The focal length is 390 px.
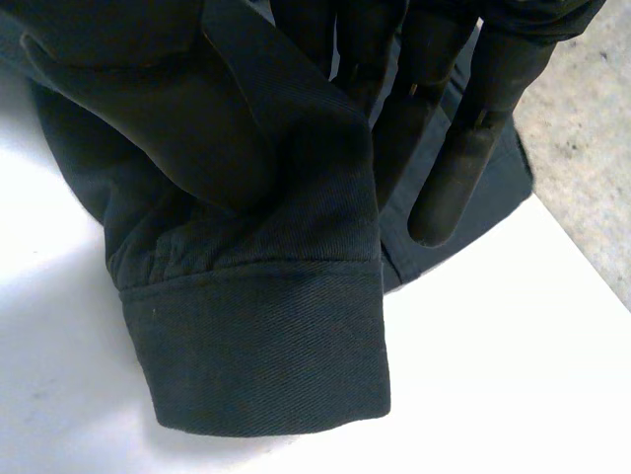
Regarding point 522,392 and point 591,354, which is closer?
point 522,392

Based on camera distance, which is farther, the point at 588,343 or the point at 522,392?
the point at 588,343

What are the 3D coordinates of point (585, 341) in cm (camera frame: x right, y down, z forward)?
(26.6, 10.4, 37.4)

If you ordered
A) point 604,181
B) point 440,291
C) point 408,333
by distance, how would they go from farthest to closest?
point 604,181 → point 440,291 → point 408,333

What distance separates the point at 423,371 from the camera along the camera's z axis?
211mm

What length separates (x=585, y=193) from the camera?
0.546 metres

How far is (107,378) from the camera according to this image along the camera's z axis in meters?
0.124

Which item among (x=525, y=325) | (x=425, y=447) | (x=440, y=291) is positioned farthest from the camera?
(x=525, y=325)

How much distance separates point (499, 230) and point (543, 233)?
144mm

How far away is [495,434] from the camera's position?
0.716 ft

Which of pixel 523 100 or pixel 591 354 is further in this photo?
pixel 523 100

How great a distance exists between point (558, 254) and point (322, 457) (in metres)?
0.456

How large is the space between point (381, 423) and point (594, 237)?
535 mm

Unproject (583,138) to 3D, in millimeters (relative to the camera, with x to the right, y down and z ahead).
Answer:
(376, -132, 533)

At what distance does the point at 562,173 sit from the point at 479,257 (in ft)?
1.095

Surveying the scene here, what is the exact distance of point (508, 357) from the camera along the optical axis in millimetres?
270

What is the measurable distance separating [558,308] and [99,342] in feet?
1.321

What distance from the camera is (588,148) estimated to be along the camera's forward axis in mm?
532

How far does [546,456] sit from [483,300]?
4.10 inches

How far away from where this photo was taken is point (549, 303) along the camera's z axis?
0.371 metres

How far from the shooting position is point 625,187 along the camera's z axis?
516 millimetres

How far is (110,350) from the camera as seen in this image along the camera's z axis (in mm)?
129

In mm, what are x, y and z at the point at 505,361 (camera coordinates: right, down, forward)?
(133, 88, 265)
